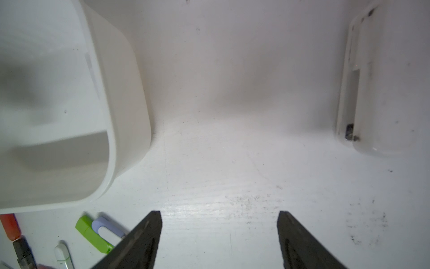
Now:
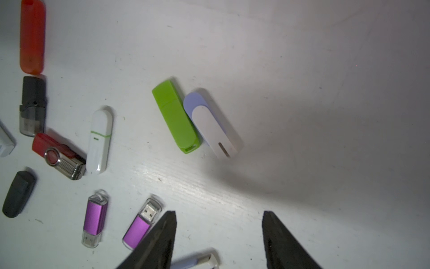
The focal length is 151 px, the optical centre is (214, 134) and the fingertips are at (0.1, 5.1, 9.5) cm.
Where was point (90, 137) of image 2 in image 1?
[58, 263]
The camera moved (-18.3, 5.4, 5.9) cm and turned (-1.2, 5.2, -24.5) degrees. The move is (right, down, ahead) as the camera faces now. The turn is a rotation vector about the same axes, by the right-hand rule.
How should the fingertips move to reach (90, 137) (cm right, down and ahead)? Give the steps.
In image 1: (58, 263)
Lens distortion: small
Corrected for the turn = (58, 263) rotated by (1.2, -5.2, 24.5) degrees = (-16, 186)
Disparity in x = -16 - 90 = -106 px
Pixels from centre = -16 - 214 = -230 px
Depth = (focal length * move right - pixels from centre * move ahead) / disparity = (151 * (-18.3) - (-230) * 5.9) / (-106) = (-2763.3 - (-1357)) / (-106) = -1406.3 / (-106) = 13.3 cm
Right of the camera = (x - centre x) * depth / focal length = (90 - 214) * 13.3 / 151 = -10.9 cm
Down from the camera = (y - centre y) * depth / focal length = (137 - 134) * 13.3 / 151 = 0.3 cm
From the fingertips = (right, down, depth) - fingertips = (-10.9, 0.3, 13.3) - (0.1, 5.1, 9.5) = (-11.0, -4.8, 3.8) cm
Would closing now pinch that exact spot? no
